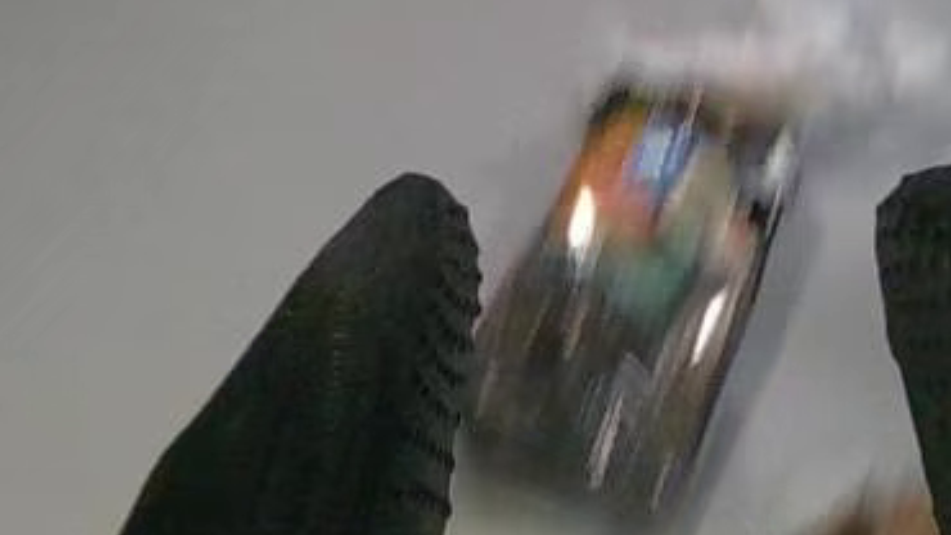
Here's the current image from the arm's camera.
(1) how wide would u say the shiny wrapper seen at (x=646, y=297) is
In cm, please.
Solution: About 5.1 cm across.
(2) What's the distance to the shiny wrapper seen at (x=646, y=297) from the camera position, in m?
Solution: The shiny wrapper seen at (x=646, y=297) sits about 0.229 m away.
